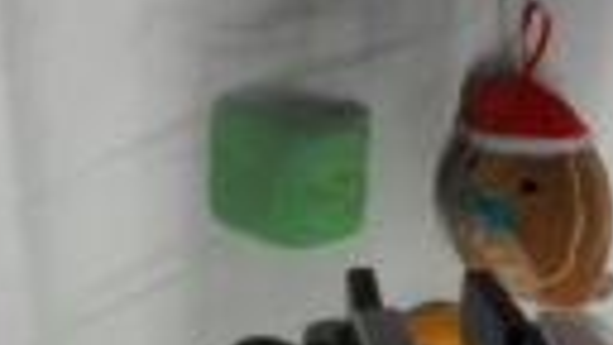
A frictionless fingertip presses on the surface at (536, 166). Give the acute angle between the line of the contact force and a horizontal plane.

53°

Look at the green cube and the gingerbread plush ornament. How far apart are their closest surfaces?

45 millimeters

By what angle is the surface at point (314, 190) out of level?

26°

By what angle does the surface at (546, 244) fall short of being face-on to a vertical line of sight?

19°

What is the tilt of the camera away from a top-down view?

15°

